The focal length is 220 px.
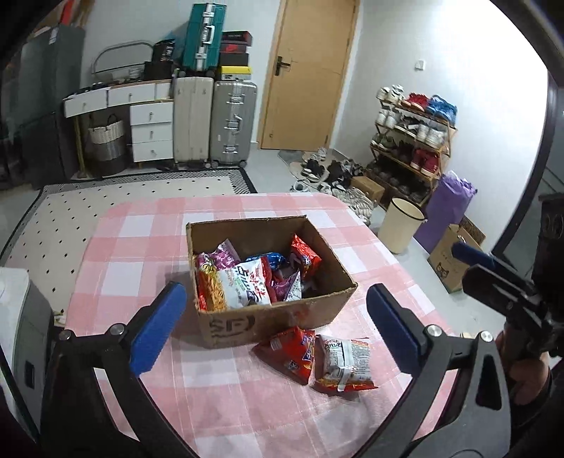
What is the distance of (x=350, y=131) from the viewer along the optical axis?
244.4cm

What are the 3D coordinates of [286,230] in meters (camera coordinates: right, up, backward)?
(0.016, -0.010, -0.389)

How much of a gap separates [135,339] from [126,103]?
1.855 m

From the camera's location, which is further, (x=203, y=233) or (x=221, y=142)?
(x=221, y=142)

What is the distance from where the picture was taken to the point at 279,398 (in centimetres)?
23.3

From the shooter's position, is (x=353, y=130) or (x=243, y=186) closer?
(x=243, y=186)

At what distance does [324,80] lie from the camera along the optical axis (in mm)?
2176

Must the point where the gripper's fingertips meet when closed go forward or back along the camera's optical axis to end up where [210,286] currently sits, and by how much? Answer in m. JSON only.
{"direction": "forward", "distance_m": 0.128}

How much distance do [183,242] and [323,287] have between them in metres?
0.307

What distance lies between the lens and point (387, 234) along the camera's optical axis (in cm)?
128.8

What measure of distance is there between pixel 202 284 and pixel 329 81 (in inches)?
108.31

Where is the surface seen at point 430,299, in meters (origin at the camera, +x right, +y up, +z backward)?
(0.937, -0.457, -1.042)

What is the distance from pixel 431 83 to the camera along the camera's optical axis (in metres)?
1.320

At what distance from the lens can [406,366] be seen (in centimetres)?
6.2

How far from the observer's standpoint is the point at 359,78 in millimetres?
2118

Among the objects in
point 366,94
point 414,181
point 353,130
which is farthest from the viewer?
point 353,130

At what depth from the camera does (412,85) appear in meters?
1.513

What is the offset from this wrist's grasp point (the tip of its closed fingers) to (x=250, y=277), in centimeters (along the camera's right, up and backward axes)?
(-3.5, -3.5, -15.6)

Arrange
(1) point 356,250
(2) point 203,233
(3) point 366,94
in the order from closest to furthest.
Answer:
(2) point 203,233 < (1) point 356,250 < (3) point 366,94

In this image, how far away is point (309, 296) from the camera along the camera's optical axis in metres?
0.367

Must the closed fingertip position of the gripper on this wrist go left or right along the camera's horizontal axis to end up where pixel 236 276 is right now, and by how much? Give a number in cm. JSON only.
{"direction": "left", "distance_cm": 5.3}

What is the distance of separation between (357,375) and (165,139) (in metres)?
1.878

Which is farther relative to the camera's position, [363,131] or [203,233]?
[363,131]

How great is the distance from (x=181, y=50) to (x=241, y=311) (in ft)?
6.331

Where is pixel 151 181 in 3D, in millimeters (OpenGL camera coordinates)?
(-987, 337, -1498)

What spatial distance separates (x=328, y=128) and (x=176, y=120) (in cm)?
190.2

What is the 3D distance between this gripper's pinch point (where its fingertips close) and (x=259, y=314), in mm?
133
